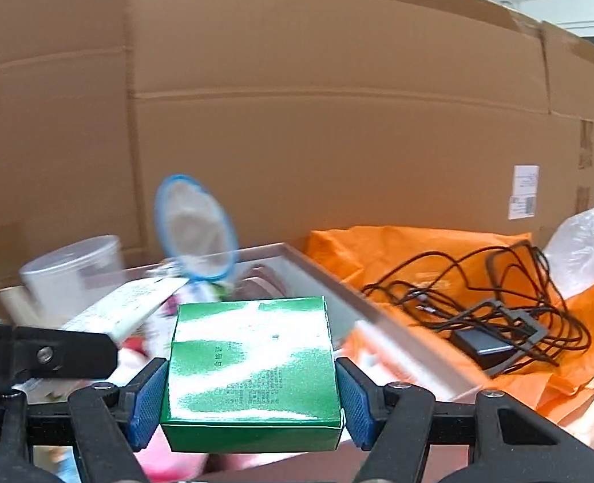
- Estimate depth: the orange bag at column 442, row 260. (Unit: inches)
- Somewhere near 20.4 inches.
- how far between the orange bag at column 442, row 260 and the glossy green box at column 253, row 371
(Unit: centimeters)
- Around 43.9 centimeters, point to point.
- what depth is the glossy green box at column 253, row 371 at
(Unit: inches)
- Roughly 4.9 inches from the viewpoint.
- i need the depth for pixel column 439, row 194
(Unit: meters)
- That's 0.574 meters.
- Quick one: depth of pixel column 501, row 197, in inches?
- The camera is 24.8 inches from pixel column 501, row 197.
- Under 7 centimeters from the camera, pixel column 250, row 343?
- no
